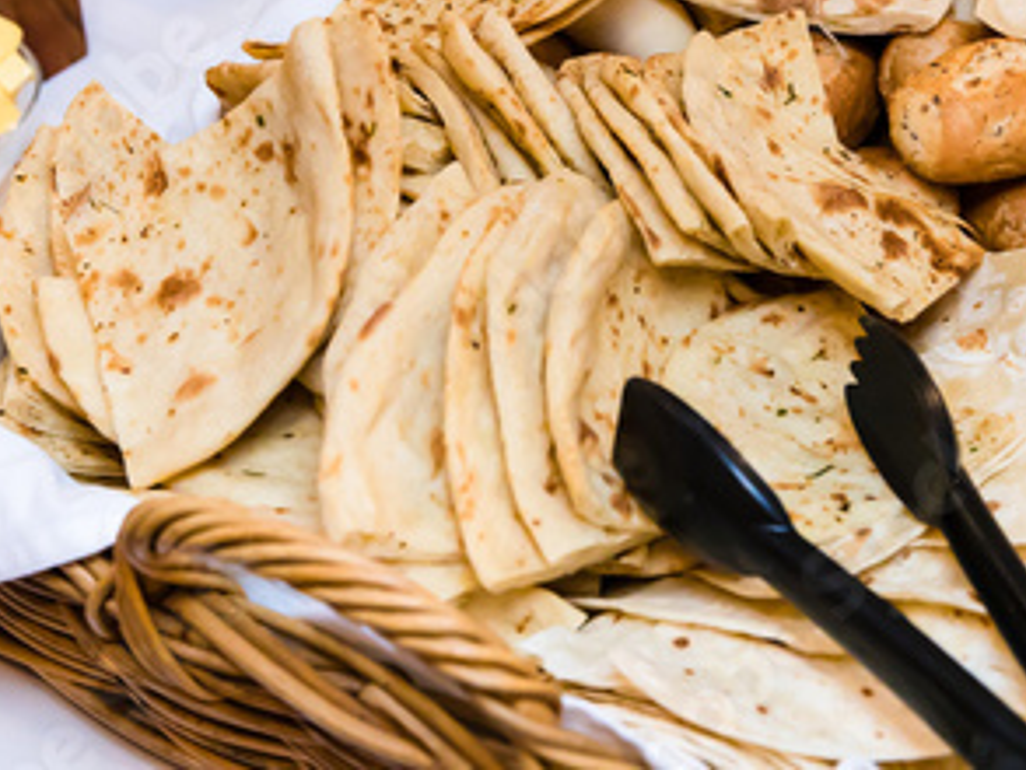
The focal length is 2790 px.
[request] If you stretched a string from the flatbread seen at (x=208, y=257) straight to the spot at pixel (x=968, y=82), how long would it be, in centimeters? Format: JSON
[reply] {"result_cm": 26.0}
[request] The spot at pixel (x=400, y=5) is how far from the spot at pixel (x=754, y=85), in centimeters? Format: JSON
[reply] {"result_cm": 13.3}
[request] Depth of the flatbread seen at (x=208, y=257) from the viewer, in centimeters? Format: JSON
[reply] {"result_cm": 90.7}
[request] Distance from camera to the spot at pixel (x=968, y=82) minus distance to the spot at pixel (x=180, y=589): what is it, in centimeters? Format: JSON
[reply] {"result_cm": 12.7}
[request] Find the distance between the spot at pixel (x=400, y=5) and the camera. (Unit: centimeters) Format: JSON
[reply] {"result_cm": 98.4}
